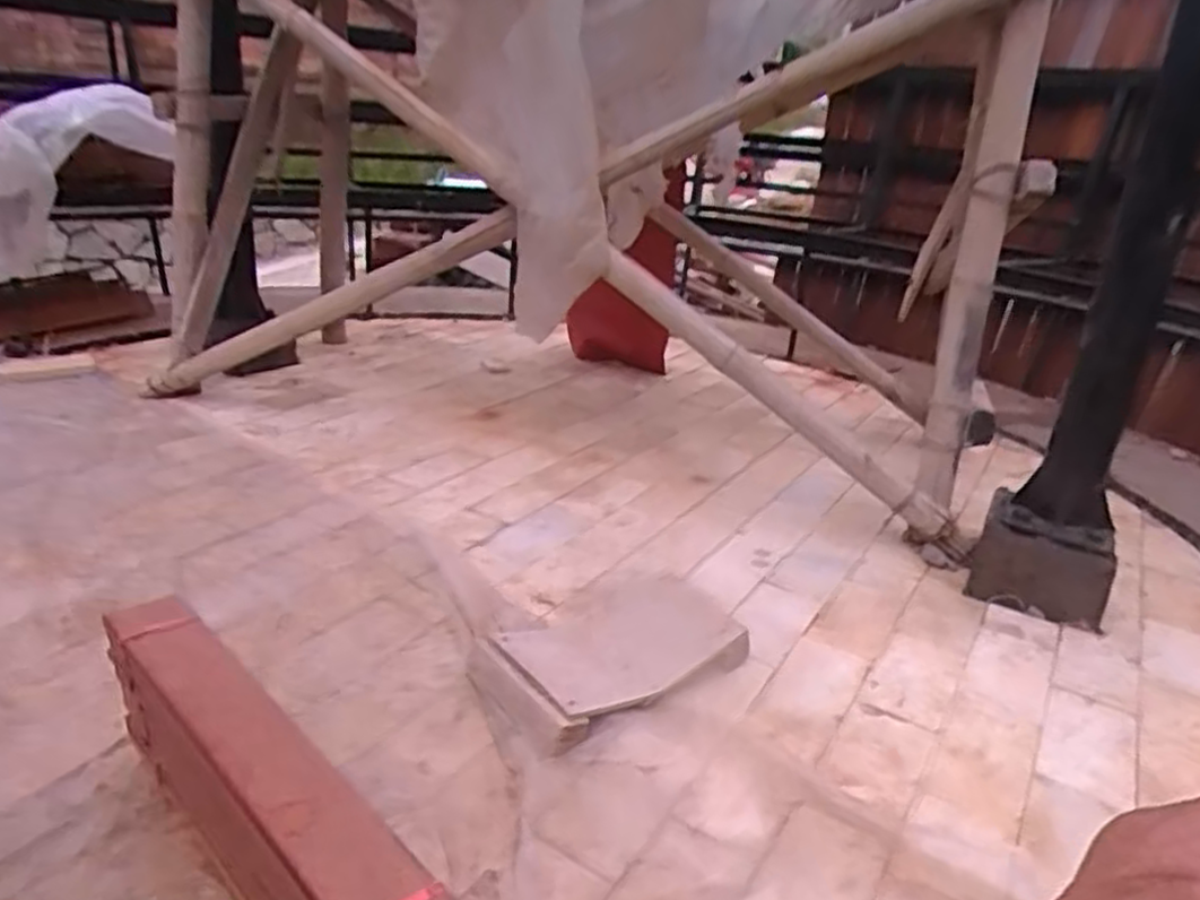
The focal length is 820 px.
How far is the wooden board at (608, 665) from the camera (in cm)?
103.1
